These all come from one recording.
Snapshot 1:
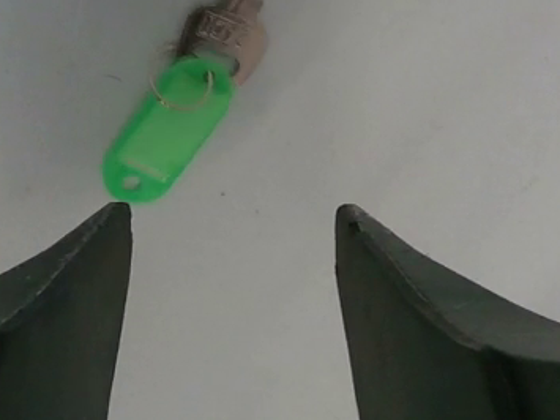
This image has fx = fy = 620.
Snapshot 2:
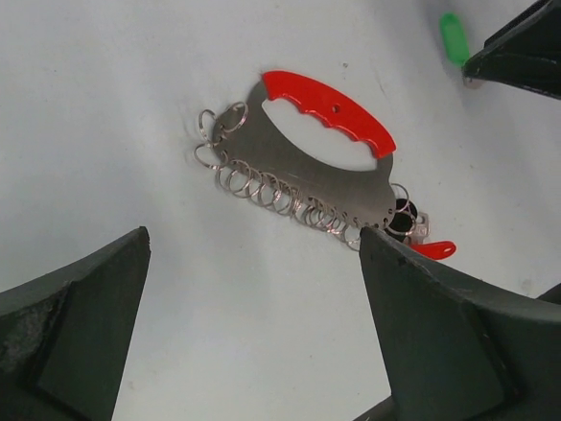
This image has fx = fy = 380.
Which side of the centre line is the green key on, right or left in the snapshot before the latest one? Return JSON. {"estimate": "left"}
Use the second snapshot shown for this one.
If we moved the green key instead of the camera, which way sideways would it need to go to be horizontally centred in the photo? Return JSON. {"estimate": "left"}
